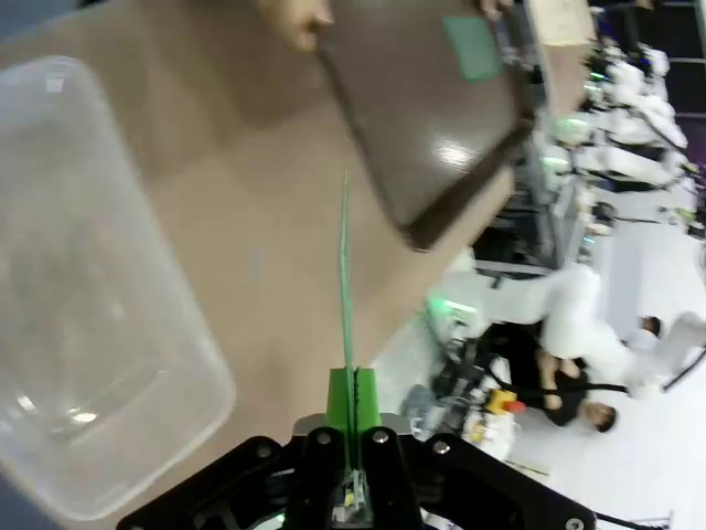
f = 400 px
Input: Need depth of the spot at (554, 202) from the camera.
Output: 1837 millimeters
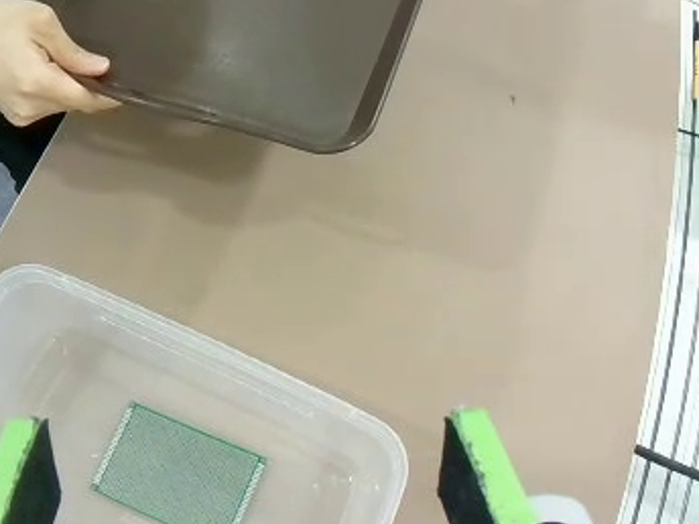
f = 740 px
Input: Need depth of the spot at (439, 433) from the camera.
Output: 582 millimeters
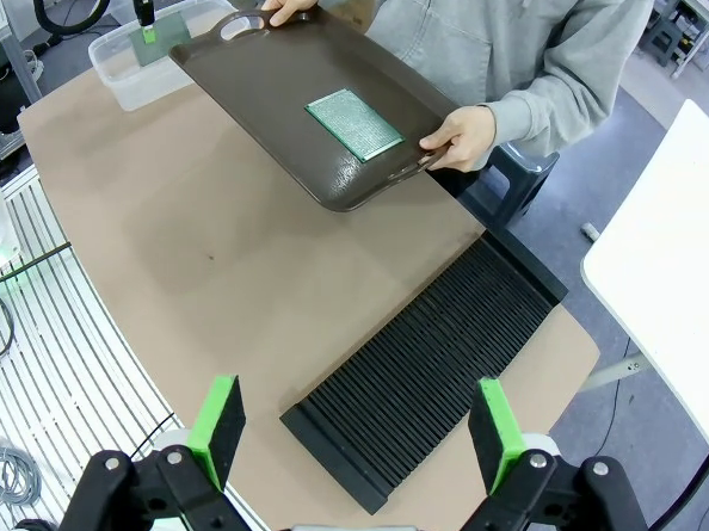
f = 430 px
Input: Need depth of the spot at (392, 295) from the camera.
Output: 680 millimeters
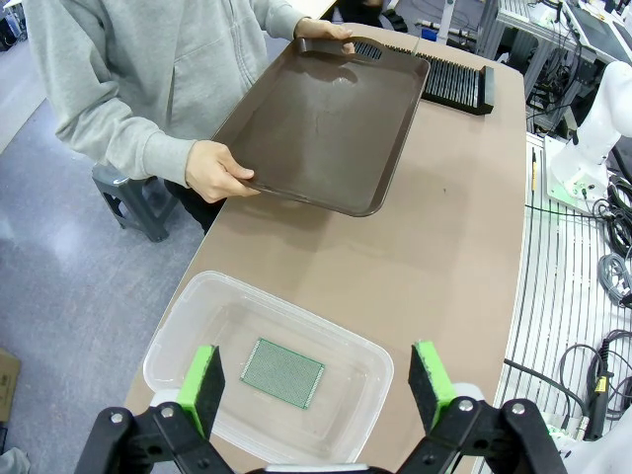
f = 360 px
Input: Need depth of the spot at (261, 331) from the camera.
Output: 576 millimeters
